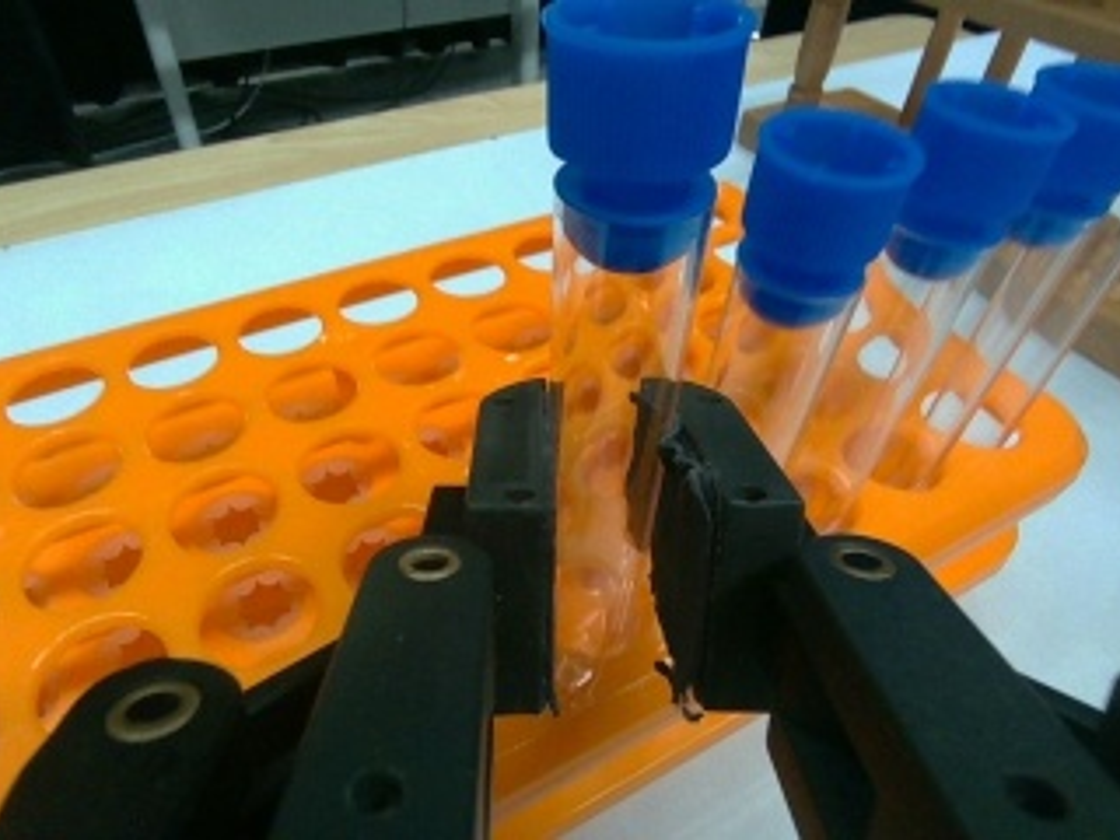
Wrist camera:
### Of the blue-capped test tube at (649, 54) and the blue cap at (841, 162), how many sit further left in the photo than the blue cap at (841, 162): none or one?
One.

### If I drag the blue-capped test tube straight toward the blue cap at (841, 162), which way does it move in the image, right or left?
Right.

### Moving straight at a fixed speed, which of the blue-capped test tube or the blue cap at (841, 162) would take the camera fewer seconds to touch?
The blue-capped test tube.

